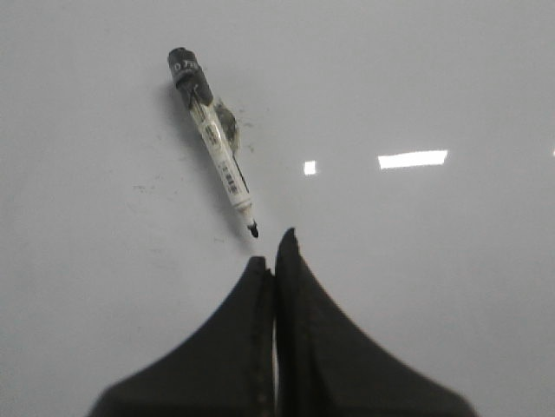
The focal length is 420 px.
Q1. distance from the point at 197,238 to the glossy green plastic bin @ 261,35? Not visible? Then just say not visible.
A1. not visible

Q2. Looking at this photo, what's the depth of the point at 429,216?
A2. roughly 316 millimeters

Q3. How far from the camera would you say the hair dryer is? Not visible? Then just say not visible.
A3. not visible

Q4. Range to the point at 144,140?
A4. roughly 315 millimeters

